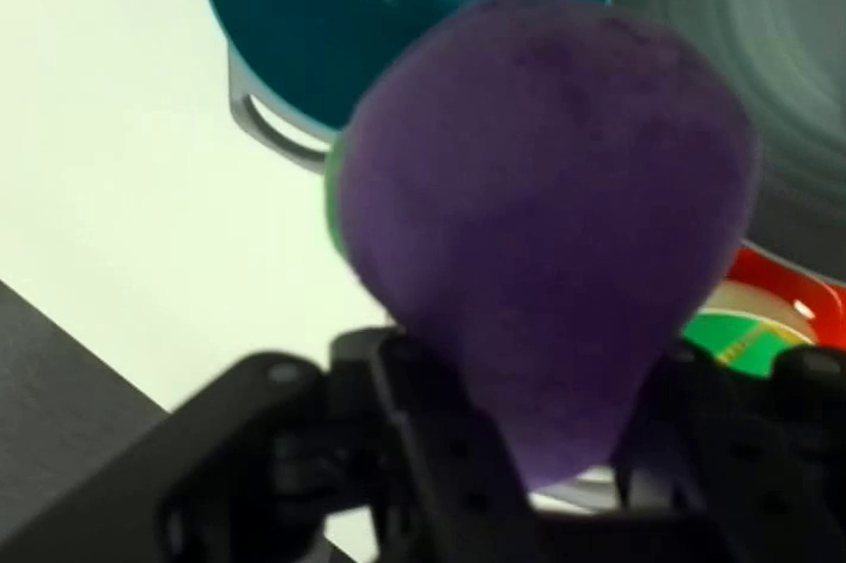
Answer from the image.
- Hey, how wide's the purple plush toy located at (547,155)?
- approx. 56 millimeters
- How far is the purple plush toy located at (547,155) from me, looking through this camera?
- approx. 117 millimeters
